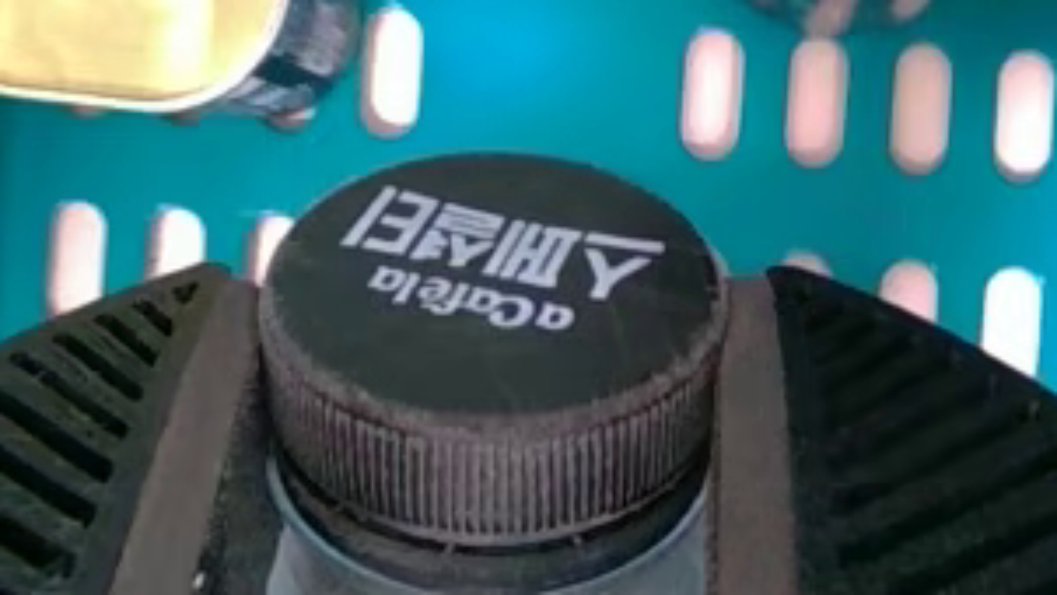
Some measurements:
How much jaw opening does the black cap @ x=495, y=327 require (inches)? Best guess: 1.4 inches.
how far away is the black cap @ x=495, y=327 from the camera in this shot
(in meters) Estimated at 0.108 meters.
